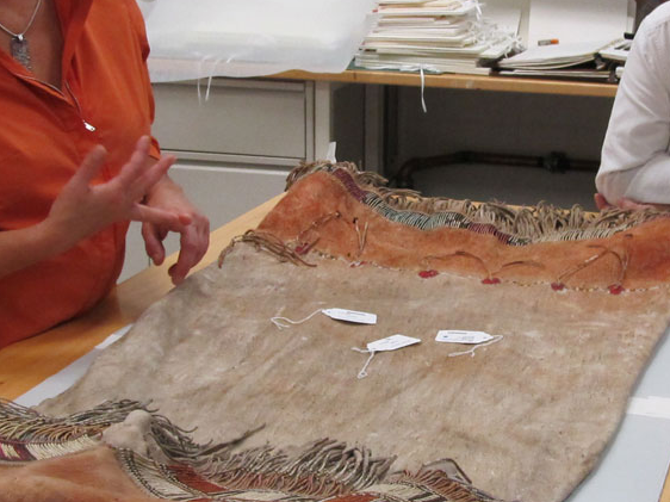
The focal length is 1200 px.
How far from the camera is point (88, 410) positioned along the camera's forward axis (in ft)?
3.91

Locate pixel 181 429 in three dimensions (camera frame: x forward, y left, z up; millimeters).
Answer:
(1228, 153, -179)

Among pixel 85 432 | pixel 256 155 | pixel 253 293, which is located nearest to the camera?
pixel 85 432

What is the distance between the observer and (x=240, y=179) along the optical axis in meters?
3.44

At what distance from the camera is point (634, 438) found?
1240 millimetres

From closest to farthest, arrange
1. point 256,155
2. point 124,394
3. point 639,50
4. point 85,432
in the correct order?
point 85,432
point 124,394
point 639,50
point 256,155

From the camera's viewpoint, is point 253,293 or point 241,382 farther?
point 253,293

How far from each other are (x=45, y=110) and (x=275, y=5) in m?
2.01

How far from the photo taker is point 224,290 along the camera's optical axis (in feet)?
5.31

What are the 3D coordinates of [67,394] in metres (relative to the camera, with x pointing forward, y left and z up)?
(1.29, 0.28, -0.15)

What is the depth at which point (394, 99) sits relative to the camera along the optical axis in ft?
12.7

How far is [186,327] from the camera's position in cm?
150

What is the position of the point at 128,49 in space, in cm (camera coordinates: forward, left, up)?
(176, 30, 29)

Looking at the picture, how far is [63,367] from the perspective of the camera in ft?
4.64

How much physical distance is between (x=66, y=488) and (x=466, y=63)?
2.52 m

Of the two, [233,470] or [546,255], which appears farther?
[546,255]

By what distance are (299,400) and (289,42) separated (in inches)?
85.2

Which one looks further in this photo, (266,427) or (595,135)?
(595,135)

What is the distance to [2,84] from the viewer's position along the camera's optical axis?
5.03ft

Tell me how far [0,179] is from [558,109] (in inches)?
102

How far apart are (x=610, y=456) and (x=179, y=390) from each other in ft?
1.53

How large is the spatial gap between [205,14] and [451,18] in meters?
0.74

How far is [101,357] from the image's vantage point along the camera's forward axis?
137cm
